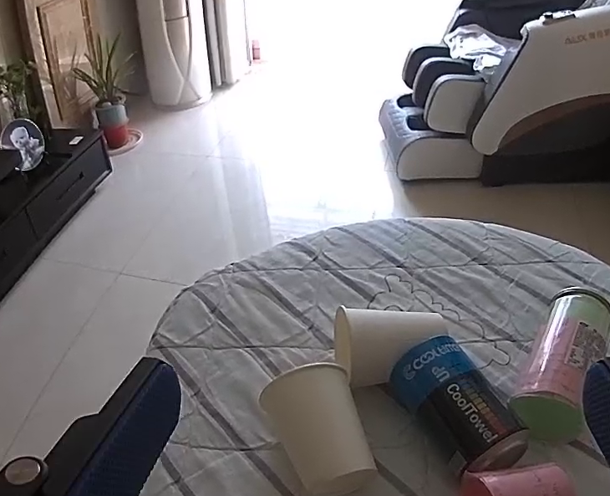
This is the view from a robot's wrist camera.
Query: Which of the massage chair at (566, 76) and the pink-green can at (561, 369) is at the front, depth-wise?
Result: In this photo, of the massage chair at (566, 76) and the pink-green can at (561, 369), the one closer to the camera is the pink-green can.
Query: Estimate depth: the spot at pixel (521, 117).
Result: Measured from the camera, the spot at pixel (521, 117) is 5.6 feet away.
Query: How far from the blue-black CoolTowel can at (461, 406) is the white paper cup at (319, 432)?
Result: The distance separating the white paper cup at (319, 432) and the blue-black CoolTowel can at (461, 406) is roughly 0.3 feet.
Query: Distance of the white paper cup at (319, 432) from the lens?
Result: Judging by eye, the white paper cup at (319, 432) is 1.1 feet from the camera.
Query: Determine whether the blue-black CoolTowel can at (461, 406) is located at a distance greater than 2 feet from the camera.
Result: No
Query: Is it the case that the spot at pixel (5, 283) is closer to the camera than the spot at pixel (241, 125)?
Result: Yes
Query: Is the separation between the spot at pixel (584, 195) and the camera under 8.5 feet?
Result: Yes
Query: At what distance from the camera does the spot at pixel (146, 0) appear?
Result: The spot at pixel (146, 0) sits 7.8 feet from the camera.
